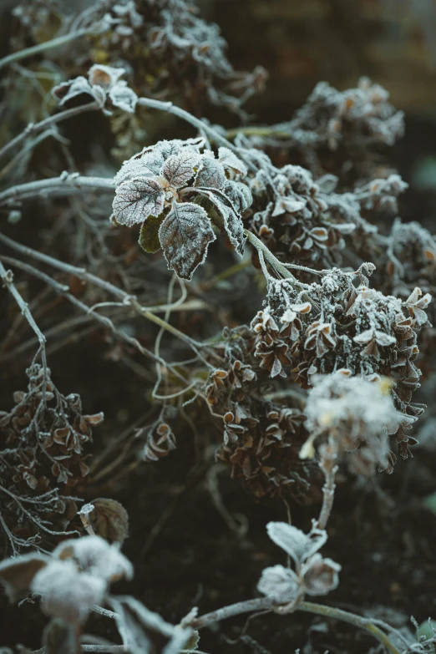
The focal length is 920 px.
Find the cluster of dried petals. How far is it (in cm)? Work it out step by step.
Position in the image: (345, 337)
Edge pixels: (263, 309), (418, 371)
Apparent size = √((418 - 263)² + (371 - 309)²) = 167 px
Real size ≈ 8.0 cm
Depth = focal length · real size / apparent size = 920 · 8.0 / 167 = 44.1 cm
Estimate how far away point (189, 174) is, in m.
0.433
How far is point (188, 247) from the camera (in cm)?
42.8
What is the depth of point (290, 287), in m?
0.447
